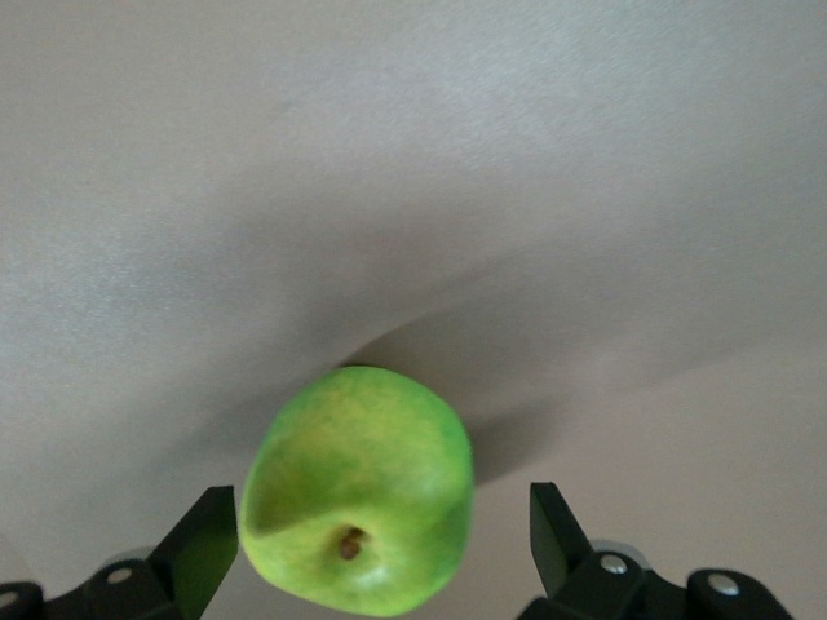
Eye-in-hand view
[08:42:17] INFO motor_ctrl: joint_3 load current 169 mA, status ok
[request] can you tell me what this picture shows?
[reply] a green apple sits on a plain pale grey surface, with two black gripper fingers at the bottom of the view.
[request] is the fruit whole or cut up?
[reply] whole and uncut
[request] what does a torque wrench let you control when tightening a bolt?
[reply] it lets you control how much turning force you put on the bolt.
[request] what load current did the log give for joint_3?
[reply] the log gave a load current of 169 mA.
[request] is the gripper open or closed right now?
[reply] the gripper is open.
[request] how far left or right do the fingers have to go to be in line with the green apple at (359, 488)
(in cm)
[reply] Left by 0.6 centimeters.
